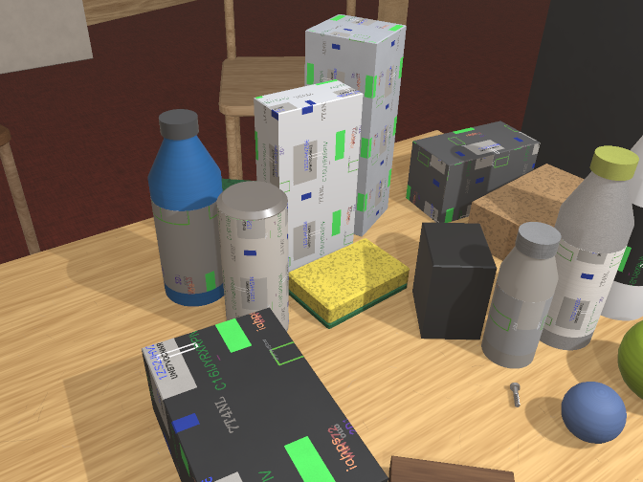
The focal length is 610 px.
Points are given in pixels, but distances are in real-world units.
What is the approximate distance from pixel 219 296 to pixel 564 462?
31.2 centimetres

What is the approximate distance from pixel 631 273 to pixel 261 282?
1.033 ft

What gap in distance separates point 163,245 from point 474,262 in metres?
0.260

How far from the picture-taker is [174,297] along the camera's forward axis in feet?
1.818

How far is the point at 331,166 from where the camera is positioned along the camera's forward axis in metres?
0.545

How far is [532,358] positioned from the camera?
0.505m

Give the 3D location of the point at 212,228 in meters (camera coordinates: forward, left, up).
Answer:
(0.518, 0.092, 0.011)

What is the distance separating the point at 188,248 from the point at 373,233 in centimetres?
22.1

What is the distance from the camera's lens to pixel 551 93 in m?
0.955

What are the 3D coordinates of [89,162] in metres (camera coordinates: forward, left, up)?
(2.345, 0.890, 0.303)

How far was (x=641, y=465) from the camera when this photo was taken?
43.0 centimetres

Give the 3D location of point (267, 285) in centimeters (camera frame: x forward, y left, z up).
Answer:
(47.4, 4.2, -3.4)

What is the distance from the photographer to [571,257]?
1.559 ft

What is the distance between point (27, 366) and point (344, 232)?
301mm

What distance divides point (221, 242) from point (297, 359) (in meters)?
0.110

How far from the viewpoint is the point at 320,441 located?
1.188 feet

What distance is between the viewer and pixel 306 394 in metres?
0.391

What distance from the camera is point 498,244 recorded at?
0.620 metres

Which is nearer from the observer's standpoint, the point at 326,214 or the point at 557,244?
the point at 557,244
